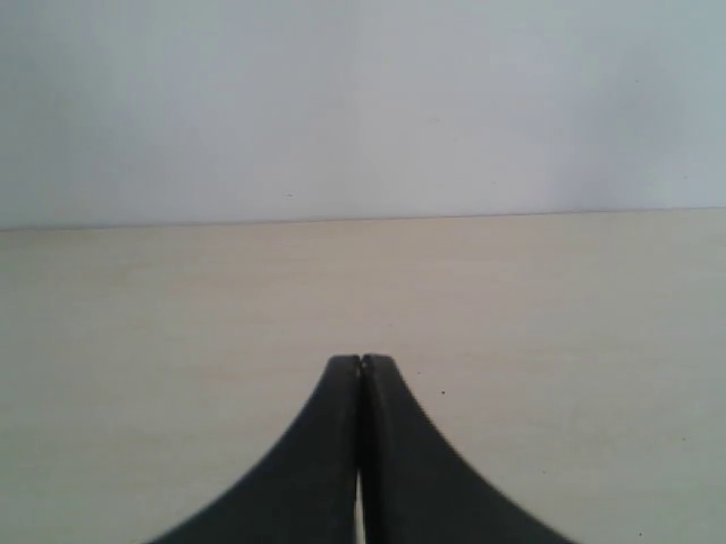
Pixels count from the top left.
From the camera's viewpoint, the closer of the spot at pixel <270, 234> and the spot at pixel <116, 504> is the spot at pixel <116, 504>.
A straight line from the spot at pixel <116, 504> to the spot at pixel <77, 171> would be 43 cm long.
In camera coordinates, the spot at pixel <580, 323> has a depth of 49 cm.
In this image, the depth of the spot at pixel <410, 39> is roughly 60 cm.
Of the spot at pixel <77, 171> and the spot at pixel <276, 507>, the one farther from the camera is the spot at pixel <77, 171>.
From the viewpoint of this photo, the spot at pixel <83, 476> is 35 cm away.
